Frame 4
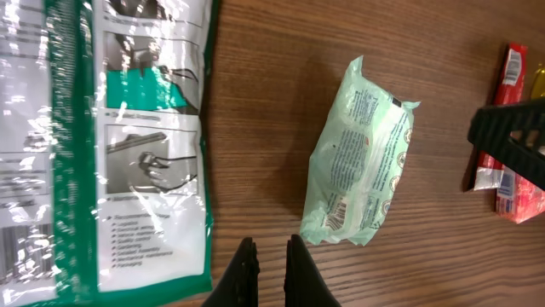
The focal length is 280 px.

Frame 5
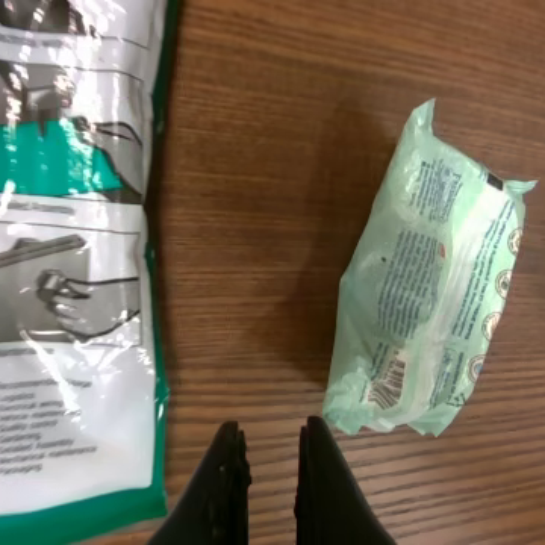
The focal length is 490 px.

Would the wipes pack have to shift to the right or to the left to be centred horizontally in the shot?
Left.
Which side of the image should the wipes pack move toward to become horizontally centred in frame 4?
Left.
